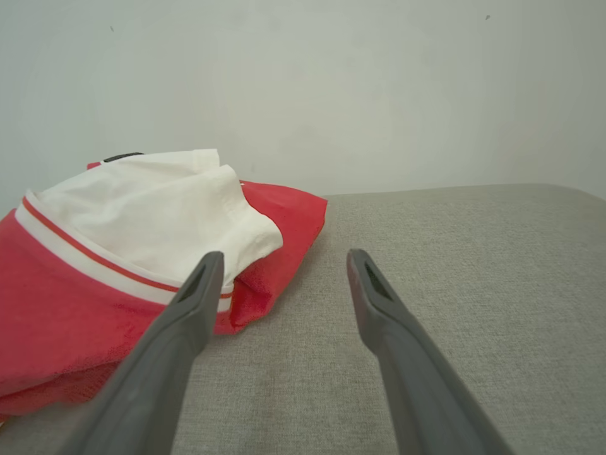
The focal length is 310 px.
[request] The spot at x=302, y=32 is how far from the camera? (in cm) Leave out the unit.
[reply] 48.4
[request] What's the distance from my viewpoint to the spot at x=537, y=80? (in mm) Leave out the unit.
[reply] 487
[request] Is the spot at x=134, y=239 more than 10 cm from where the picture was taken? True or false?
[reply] true
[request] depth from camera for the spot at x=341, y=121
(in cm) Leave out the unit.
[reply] 53.4
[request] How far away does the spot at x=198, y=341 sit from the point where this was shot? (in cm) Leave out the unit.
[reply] 8.3
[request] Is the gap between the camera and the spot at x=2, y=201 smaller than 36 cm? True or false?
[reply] false
